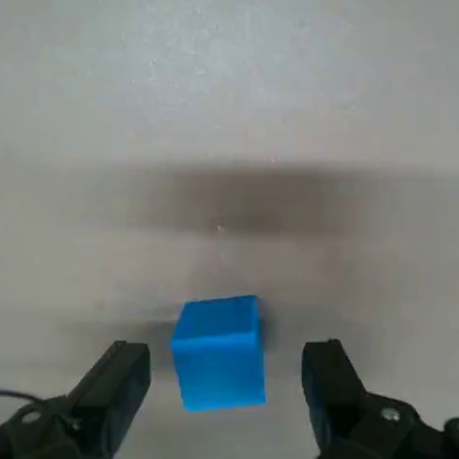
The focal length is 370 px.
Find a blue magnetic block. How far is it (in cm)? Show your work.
Position in the image: (219, 351)
Endpoints: (212, 300), (222, 407)
Size in pixels = √((222 − 212)² + (407 − 300)²) = 107 px
True size ≈ 4.7 cm
Depth = focal length × true size ÷ size in pixels = 370 × 4.7 ÷ 107 = 16.3 cm
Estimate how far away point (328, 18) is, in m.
0.146
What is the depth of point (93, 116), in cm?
15.7
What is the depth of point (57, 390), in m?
0.197
